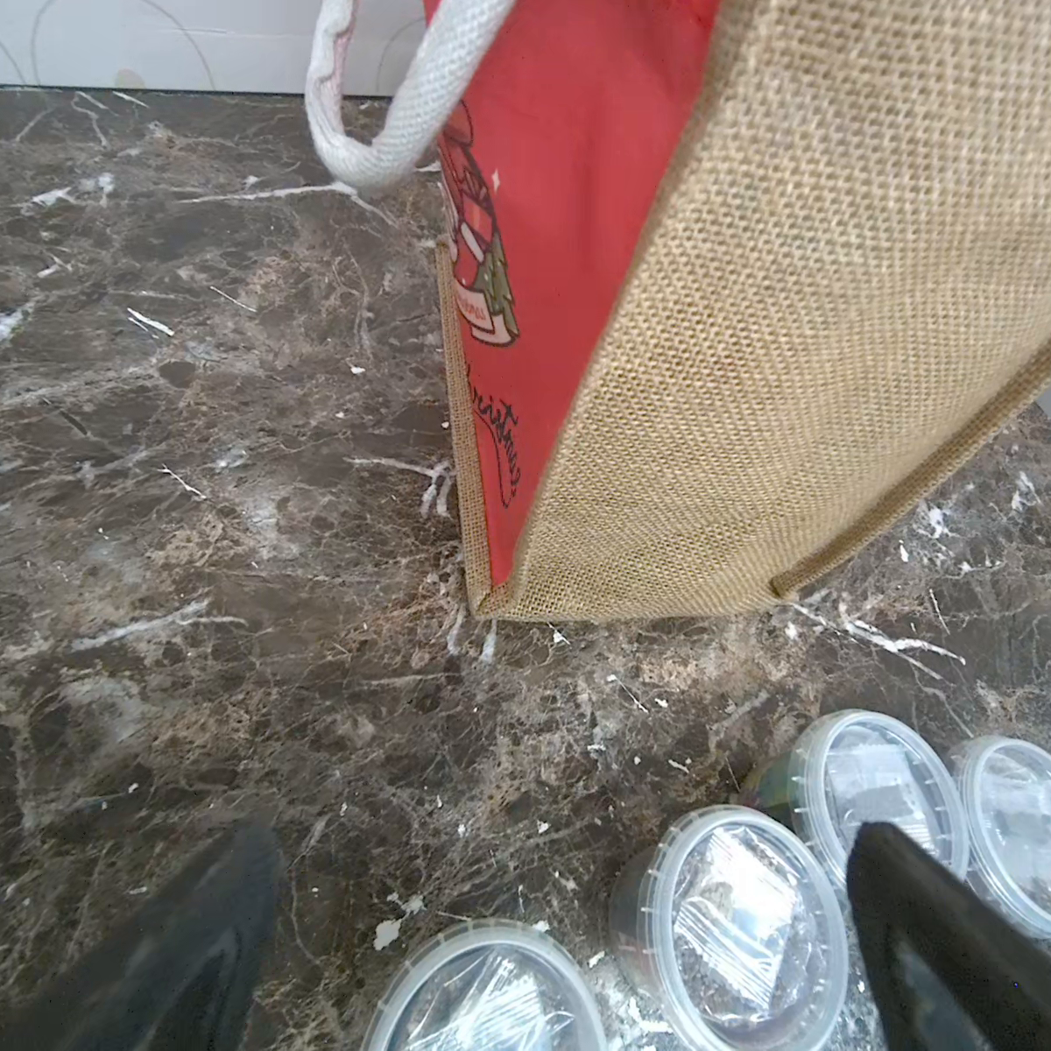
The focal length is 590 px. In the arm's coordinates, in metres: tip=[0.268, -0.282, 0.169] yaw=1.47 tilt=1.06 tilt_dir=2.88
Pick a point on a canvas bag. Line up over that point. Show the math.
Canvas bag: pixel (944, 172)
Where the gripper would land: (445, 896)
Gap right in the picture ≈ 0.073 m
Gap up in the picture ≈ 0.123 m
Picture right, in the arm's axes = (cos(yaw), sin(yaw)) = (cos(1.47), sin(1.47)) = (0.101, 0.995)
Picture up, in the arm's axes = (-sin(yaw), cos(yaw)) = (-0.995, 0.101)
Move = gap right × picture right + gap up × picture up = 0.073 × (0.101, 0.995) + 0.123 × (-0.995, 0.101) = (-0.115, 0.085) m
New position = tip + move = (0.268, -0.282) + (-0.115, 0.085) = (0.153, -0.197) m
Length of the move = √((-0.115)² + 0.085²) = 0.143 m
Lined up to begin with (within 0.02 m)? 0.143 ≥ 0.02, so no
